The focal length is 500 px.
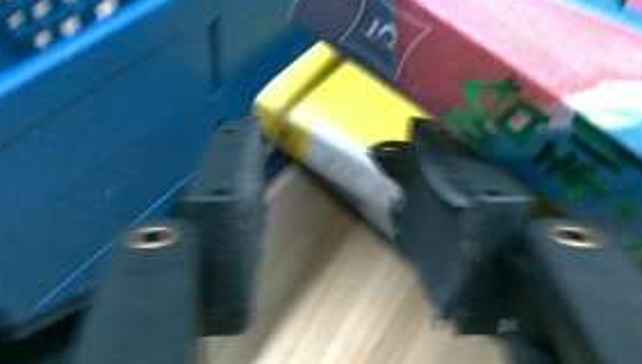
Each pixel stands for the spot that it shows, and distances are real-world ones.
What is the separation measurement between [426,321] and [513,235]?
0.096 metres

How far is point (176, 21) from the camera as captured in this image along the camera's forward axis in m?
0.114

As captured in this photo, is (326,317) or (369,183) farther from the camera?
(326,317)

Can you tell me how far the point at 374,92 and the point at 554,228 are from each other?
3.54 inches

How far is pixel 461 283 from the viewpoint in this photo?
3.26 inches

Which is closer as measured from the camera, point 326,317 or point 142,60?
point 142,60

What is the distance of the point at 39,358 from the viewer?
0.063 meters

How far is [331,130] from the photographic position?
0.470 feet

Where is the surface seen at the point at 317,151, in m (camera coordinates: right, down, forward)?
(-0.001, -0.009, 0.147)

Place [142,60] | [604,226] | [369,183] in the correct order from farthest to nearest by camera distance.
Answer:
[369,183] → [142,60] → [604,226]

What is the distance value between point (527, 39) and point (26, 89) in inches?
3.60

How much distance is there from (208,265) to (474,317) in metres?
0.046

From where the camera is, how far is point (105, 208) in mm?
129

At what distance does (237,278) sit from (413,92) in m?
0.046

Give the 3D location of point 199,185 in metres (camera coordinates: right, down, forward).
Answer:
(-0.020, 0.001, 0.081)

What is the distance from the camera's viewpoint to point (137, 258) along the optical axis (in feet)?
0.221

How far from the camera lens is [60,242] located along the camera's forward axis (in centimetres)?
12.0

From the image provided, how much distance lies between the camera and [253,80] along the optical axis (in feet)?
0.518

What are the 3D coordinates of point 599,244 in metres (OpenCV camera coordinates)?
(0.039, 0.009, 0.071)

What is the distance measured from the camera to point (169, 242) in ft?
0.233

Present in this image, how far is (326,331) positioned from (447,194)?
9.5cm

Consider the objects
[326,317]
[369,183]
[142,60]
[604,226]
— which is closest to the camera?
[604,226]

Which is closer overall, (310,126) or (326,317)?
(310,126)
